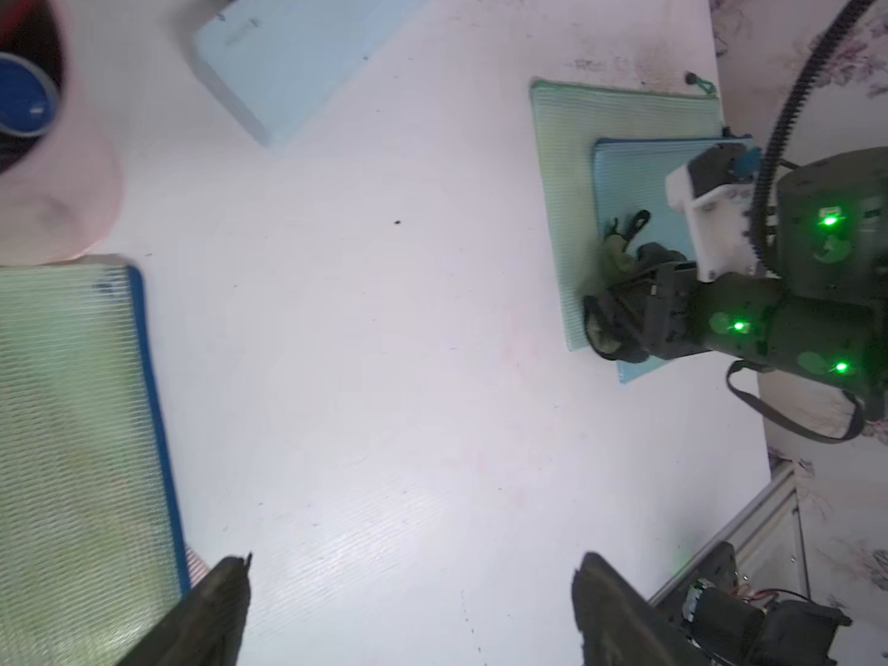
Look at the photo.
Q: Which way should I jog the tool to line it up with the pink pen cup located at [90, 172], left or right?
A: Left.
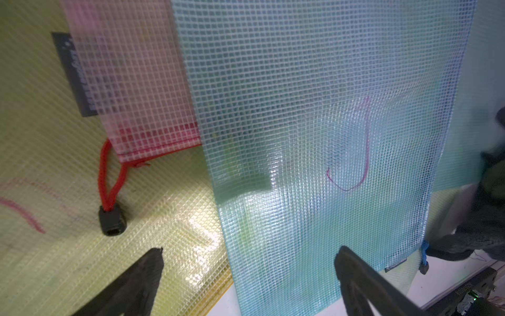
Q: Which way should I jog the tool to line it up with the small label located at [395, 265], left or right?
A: Right.
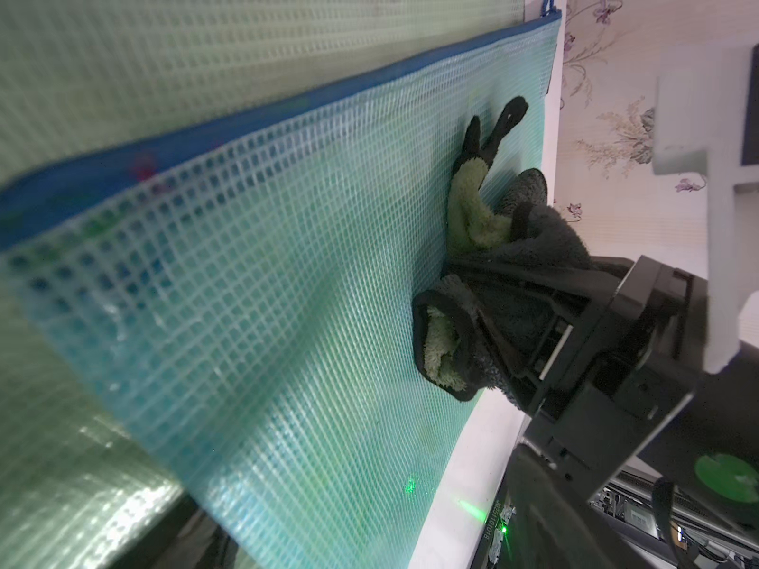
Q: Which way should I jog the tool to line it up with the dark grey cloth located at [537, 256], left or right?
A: Right.
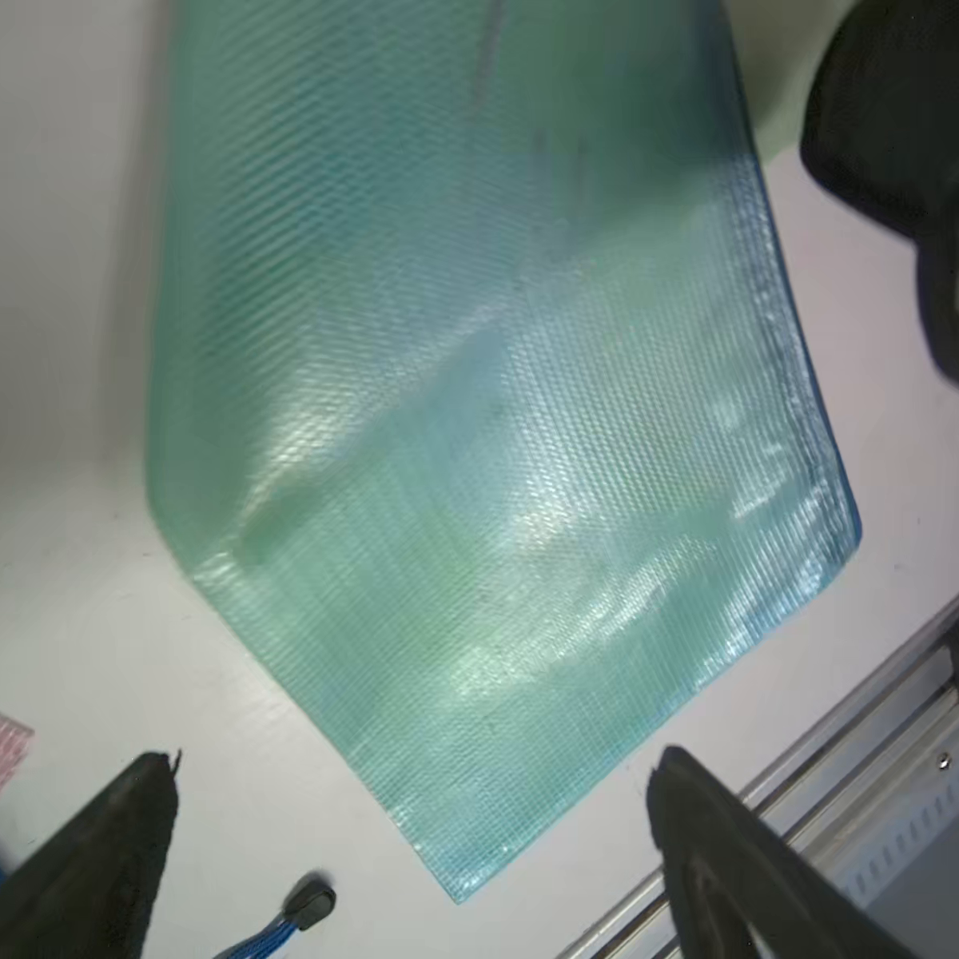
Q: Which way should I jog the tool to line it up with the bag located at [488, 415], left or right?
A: Right.
